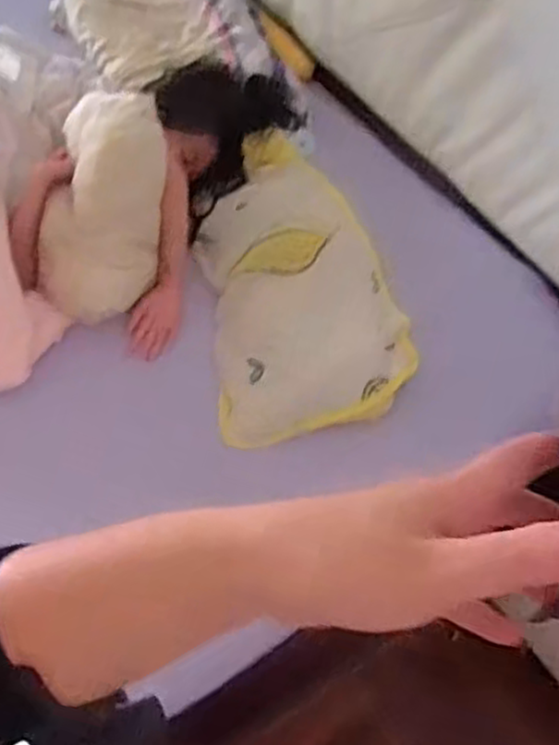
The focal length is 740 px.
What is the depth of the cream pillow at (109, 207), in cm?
118.5
